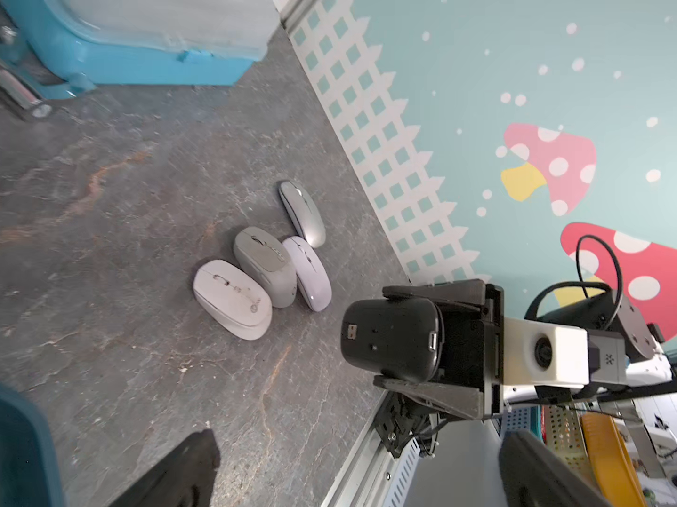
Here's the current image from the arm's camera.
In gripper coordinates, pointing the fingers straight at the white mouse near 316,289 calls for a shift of 2in to the left and 5in down.
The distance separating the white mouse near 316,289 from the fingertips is 15in.
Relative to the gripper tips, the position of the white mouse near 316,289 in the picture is higher.
